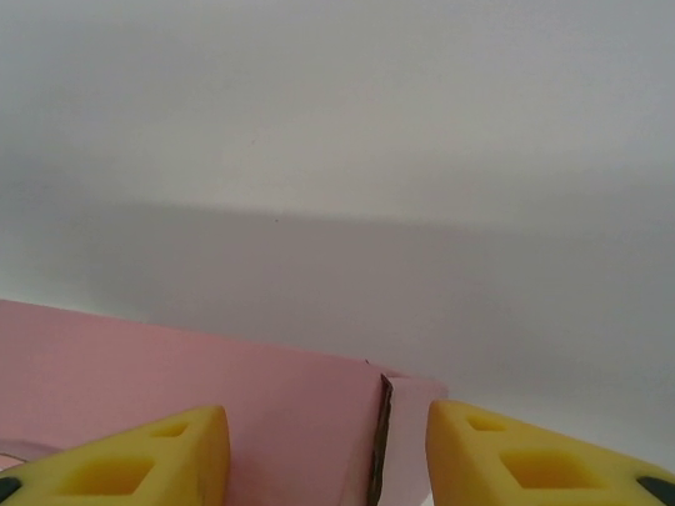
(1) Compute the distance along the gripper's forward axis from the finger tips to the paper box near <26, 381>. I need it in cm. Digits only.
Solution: 3.5
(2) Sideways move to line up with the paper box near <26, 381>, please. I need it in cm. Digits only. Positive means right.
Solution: -8.4
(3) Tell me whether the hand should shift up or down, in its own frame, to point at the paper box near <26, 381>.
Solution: down
